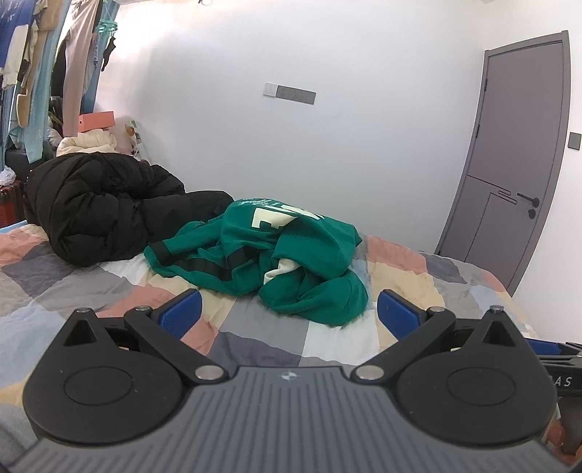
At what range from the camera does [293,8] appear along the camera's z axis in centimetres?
138.7

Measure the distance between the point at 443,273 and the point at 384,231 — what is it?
45.38 inches

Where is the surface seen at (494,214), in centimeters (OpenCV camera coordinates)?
(128.6, -11.9, 137.0)

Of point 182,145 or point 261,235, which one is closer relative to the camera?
point 261,235

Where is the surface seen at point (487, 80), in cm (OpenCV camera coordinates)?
(150.7, -116.9, 141.9)

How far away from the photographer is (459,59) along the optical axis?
1.449m

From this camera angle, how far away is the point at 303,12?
1401mm

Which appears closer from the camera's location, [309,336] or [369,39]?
[309,336]

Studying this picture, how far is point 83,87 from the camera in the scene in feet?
3.353

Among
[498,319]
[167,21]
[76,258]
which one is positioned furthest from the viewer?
[167,21]

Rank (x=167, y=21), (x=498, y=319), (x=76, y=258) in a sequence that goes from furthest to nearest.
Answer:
(x=167, y=21) → (x=76, y=258) → (x=498, y=319)

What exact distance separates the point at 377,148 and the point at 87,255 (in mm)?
1771

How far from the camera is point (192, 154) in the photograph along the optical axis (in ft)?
5.873

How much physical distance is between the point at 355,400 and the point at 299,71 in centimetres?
189.3

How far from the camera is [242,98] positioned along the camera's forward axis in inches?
65.14

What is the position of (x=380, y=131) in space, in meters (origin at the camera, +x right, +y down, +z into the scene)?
(0.611, -0.698, 1.714)

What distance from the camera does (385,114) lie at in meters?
1.669

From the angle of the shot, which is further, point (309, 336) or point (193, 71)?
point (193, 71)

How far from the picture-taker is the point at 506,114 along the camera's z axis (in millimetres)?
1252

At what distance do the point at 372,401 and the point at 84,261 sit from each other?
2.078ft

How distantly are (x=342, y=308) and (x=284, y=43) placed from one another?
5.684 feet

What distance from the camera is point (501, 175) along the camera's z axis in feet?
4.334

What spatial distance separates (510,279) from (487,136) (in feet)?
3.359
